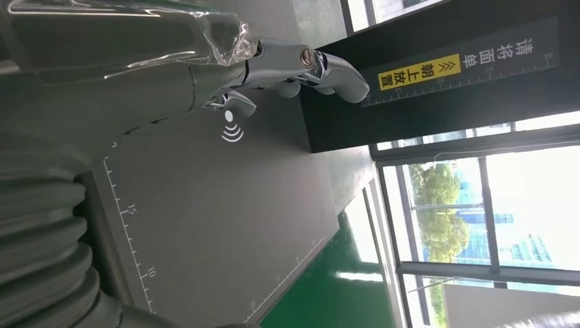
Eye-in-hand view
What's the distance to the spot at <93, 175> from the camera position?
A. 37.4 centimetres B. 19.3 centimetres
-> B
